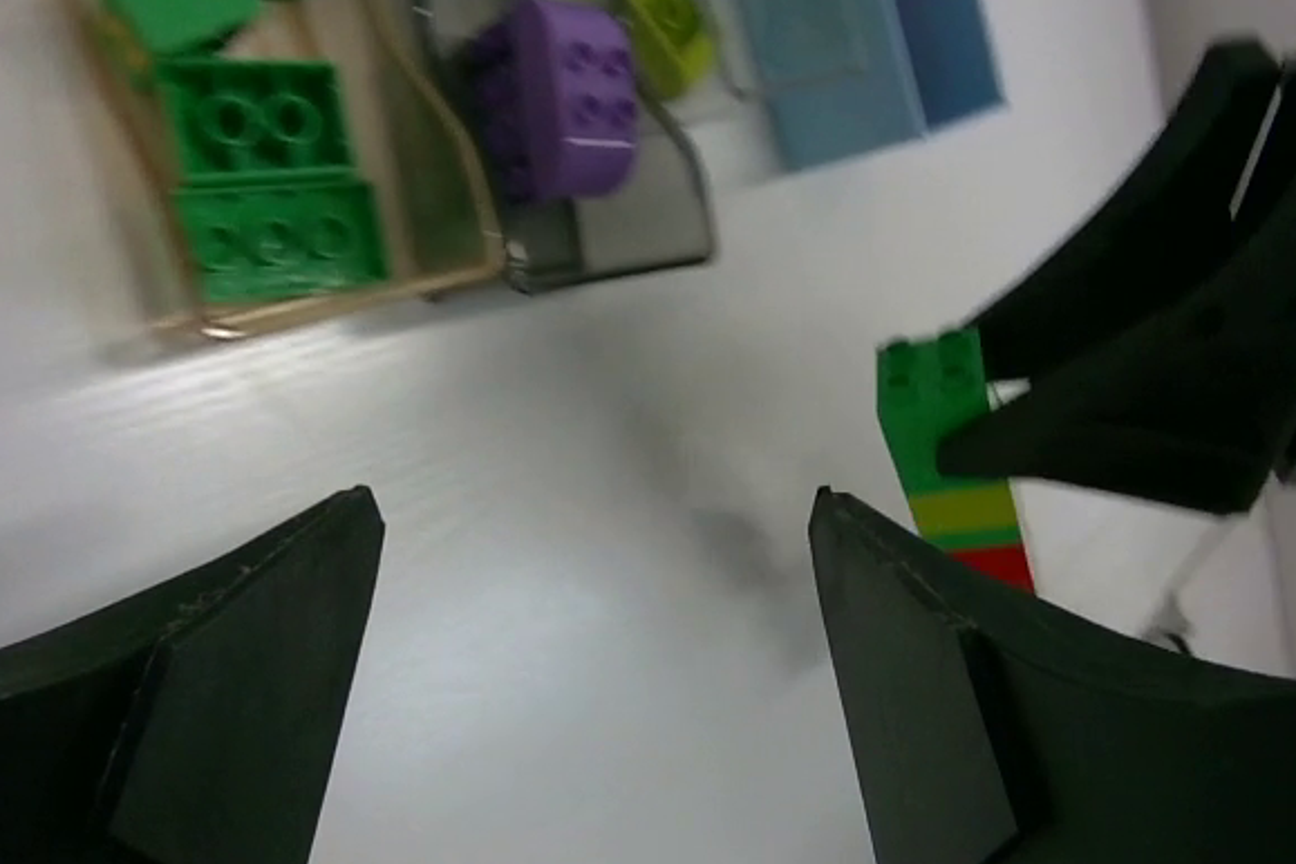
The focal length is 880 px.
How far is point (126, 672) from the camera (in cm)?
7.7
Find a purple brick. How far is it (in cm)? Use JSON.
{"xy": [556, 86], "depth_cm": 26.3}
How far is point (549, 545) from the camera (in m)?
0.32
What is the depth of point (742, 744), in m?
0.38
